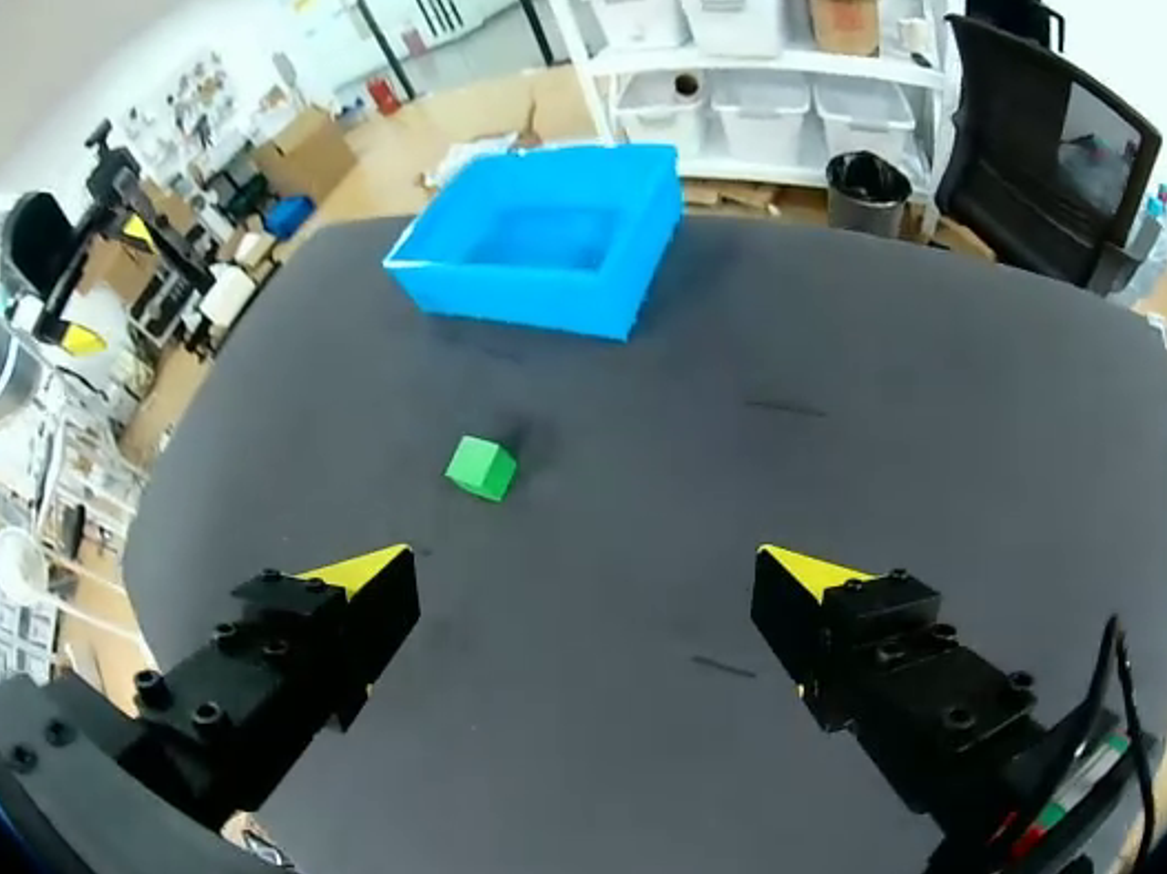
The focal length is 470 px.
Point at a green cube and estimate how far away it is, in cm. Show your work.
Location: (481, 470)
Edge pixels: (454, 453), (509, 481)
Size in the image = sqrt((509 - 454)^2 + (481 - 453)^2) = 62 px
True size: about 4.0 cm
Distance = focal length * true size / size in the image = 470 * 4.0 / 62 = 30.3 cm
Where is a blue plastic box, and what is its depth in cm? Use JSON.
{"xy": [539, 237], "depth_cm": 43.6}
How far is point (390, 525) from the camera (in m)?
0.309
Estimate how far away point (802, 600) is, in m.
0.084
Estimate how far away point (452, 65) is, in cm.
296.9
